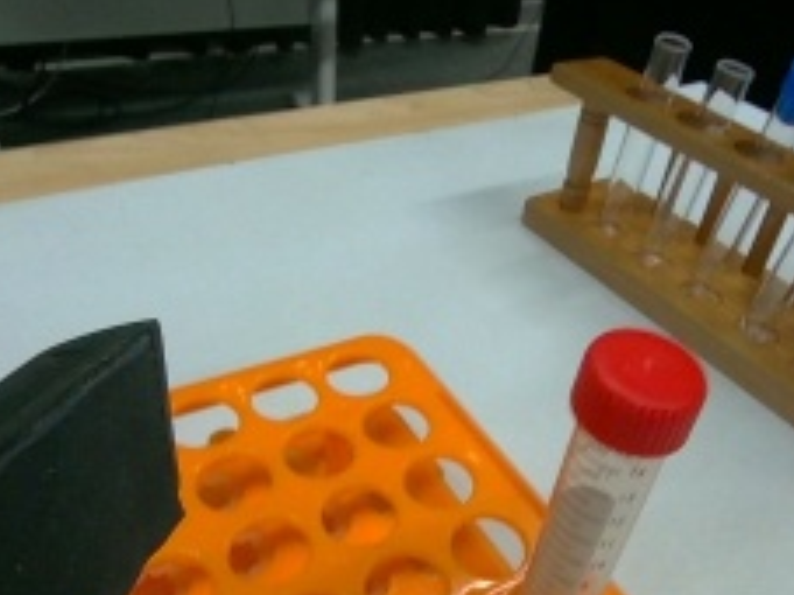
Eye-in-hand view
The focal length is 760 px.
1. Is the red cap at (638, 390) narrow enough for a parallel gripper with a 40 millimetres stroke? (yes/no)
Yes
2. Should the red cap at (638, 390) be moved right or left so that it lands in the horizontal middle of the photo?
Left
